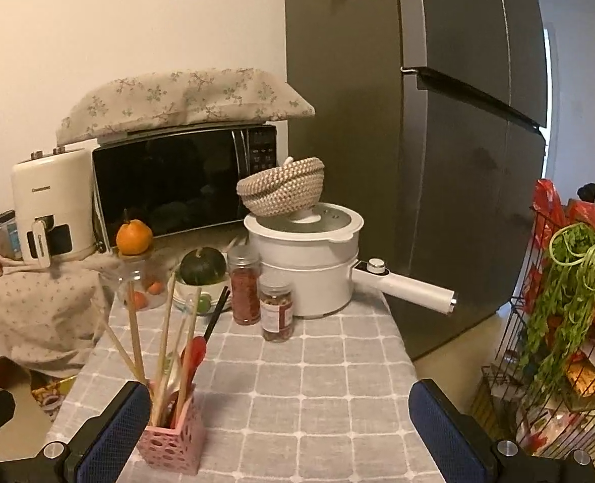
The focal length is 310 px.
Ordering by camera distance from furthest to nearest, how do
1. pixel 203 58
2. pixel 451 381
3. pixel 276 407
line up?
pixel 203 58
pixel 451 381
pixel 276 407

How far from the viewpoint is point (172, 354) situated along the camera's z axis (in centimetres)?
29.6

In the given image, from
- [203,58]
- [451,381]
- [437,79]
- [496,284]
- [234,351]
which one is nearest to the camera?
[234,351]

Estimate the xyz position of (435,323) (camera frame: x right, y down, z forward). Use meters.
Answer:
(0.437, 0.242, 0.879)

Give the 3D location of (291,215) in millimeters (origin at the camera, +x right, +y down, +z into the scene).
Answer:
(-12, -51, 597)

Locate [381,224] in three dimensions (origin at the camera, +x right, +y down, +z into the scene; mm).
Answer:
(204, -46, 742)

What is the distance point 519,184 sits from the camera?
86.2cm

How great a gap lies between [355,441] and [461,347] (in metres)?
0.81

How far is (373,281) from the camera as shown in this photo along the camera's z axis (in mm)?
553

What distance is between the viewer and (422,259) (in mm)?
695

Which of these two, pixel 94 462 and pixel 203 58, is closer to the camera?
pixel 94 462

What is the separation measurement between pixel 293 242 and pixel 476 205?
21.75 inches

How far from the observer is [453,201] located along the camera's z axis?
0.69 metres

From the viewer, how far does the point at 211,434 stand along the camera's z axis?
0.34 metres

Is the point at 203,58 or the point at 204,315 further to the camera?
the point at 203,58

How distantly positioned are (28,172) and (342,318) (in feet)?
2.66

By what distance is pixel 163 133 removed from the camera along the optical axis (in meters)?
0.63

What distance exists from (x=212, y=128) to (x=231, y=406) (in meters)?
0.58

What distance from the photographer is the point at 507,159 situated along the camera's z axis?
773 millimetres

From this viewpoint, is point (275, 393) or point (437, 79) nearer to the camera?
point (275, 393)

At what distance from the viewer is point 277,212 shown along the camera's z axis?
57.3cm

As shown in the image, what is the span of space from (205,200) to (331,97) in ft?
1.51

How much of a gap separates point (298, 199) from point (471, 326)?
922mm
